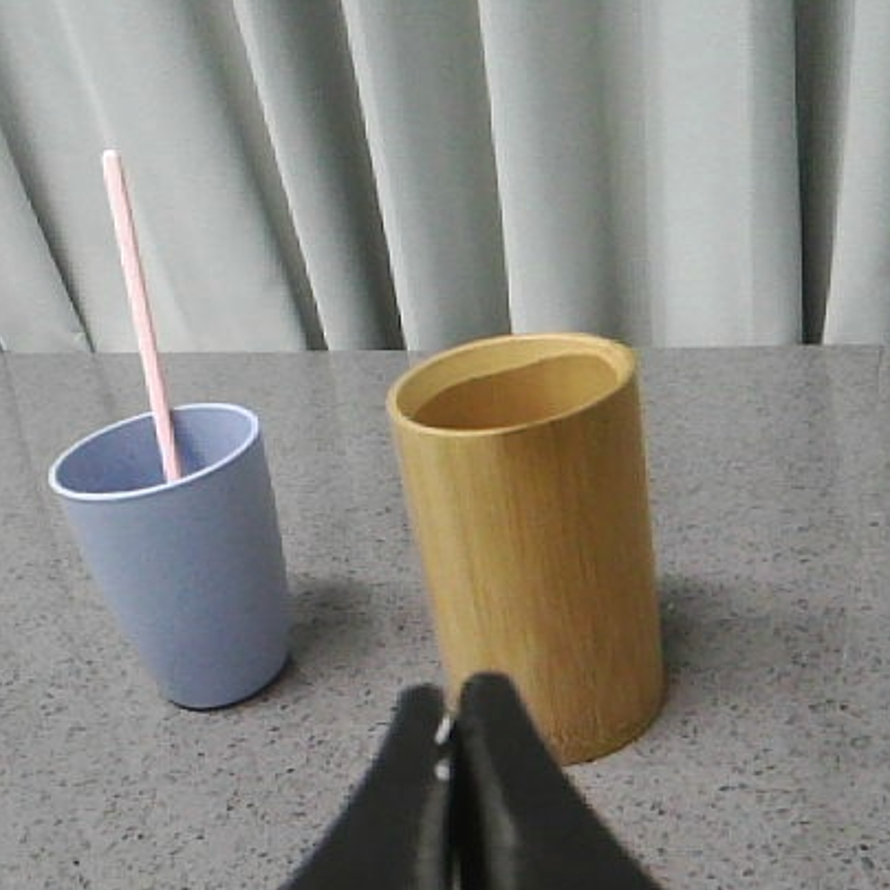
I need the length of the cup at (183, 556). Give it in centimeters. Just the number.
11.8
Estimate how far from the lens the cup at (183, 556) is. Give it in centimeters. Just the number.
38.5
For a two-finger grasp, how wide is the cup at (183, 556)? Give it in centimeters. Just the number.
6.8
